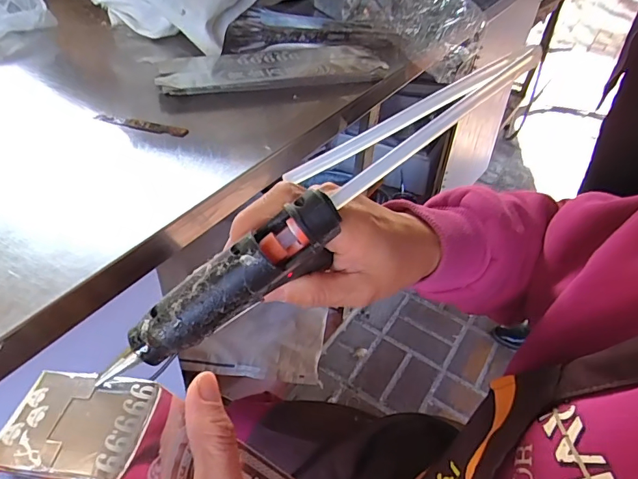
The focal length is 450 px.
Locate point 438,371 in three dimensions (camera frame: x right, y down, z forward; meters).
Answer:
(0.330, 0.365, 1.251)

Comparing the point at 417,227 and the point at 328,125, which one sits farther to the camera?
the point at 328,125

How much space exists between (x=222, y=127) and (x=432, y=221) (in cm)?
34.9

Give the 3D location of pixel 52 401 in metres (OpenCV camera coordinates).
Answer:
(-0.110, 0.067, 0.186)

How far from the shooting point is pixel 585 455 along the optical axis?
22.0 centimetres

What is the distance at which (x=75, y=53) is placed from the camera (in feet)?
2.20

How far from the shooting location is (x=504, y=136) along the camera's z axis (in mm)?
2078

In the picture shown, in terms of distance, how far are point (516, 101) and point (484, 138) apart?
19.57 inches

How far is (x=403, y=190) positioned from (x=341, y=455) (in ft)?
4.01

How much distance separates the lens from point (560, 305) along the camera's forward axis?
309 mm

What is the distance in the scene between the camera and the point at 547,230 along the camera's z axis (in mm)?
365

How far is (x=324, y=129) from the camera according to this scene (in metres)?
0.55

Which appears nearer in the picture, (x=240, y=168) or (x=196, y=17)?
(x=196, y=17)

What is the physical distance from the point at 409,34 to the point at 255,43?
0.688 ft

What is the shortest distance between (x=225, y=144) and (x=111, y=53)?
23.4cm

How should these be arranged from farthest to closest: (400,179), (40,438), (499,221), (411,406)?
(400,179) > (411,406) > (499,221) > (40,438)

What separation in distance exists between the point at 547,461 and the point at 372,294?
0.12 metres

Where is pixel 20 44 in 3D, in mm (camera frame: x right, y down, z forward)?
(-394, -257, 595)

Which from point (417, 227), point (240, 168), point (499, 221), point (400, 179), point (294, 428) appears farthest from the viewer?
point (400, 179)

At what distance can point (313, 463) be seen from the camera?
492mm

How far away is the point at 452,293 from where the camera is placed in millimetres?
344

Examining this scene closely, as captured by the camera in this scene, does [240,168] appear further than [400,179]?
No

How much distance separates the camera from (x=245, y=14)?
25.98 inches
